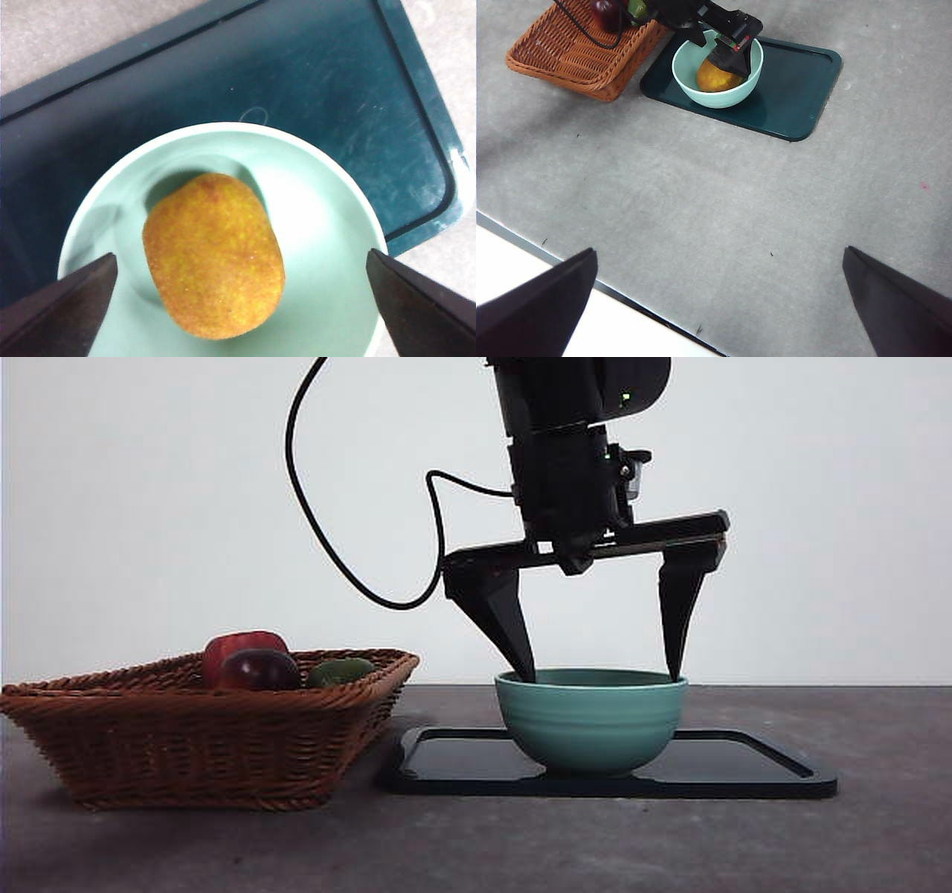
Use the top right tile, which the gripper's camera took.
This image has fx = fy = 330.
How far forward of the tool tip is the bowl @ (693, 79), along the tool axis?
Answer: 0.378 m
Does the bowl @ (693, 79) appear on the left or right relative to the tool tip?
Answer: left
